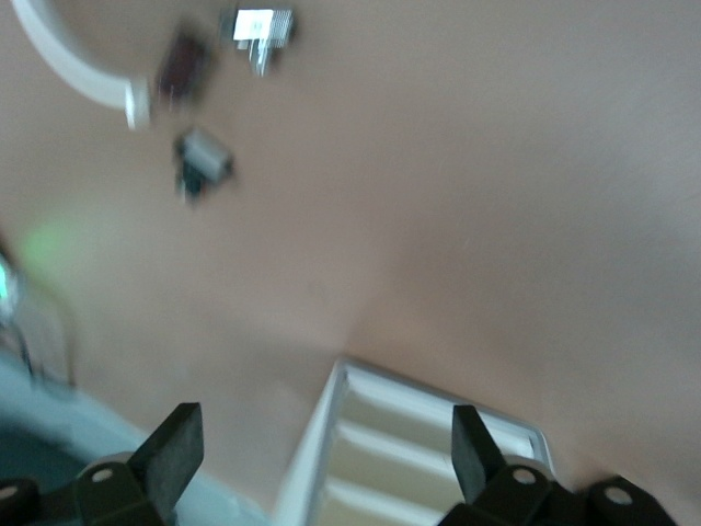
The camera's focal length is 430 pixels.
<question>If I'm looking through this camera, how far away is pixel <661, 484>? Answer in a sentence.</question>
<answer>I'd say 57 cm.</answer>
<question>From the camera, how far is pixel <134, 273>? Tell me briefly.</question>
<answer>Around 53 cm.</answer>
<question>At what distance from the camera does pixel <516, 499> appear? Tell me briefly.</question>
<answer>Looks like 10 cm.</answer>
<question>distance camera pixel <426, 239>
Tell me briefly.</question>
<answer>43 cm or so.</answer>
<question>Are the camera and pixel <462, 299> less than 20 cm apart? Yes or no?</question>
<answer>No</answer>
